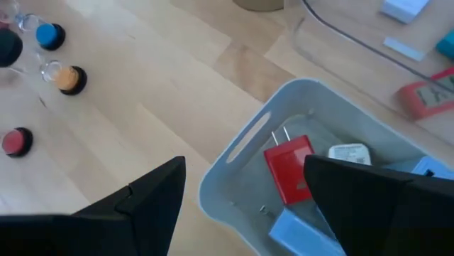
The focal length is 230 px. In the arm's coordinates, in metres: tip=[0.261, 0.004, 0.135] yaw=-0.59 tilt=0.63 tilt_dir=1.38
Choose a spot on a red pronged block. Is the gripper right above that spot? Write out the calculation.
Red pronged block: pixel (290, 169)
Spot straight below the gripper: (271, 173)
Offset right in the image ≈ 0.017 m
Offset up in the image ≈ 0.003 m
Image right, in the arm's axes = (cos(yaw), sin(yaw)) = (cos(-0.59), sin(-0.59)) = (0.831, -0.556)
Image up, in the arm's axes = (-sin(yaw), cos(yaw)) = (0.556, 0.831)
Move = offset right × image right + offset up × image up = 0.017 × (0.831, -0.556) + 0.003 × (0.556, 0.831) = (0.016, -0.007) m
New position = tip + move = (0.261, 0.004) + (0.016, -0.007) = (0.277, -0.003) m
Distance to move = √(0.016² + (-0.007)²) = 0.017 m
Lined up (within 0.02 m)? 0.017 < 0.02, so yes
